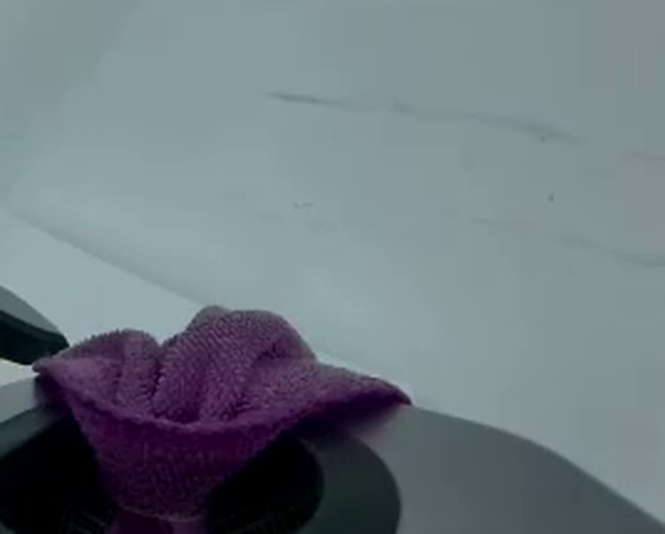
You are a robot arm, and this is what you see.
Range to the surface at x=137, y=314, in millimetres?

About 507mm.

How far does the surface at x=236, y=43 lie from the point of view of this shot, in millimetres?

About 403mm.

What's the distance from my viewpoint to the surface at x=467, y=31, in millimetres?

About 364mm.

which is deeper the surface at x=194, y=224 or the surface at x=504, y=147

The surface at x=194, y=224.

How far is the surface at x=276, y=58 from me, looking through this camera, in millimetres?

About 407mm.

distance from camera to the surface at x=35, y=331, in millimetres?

About 164mm.

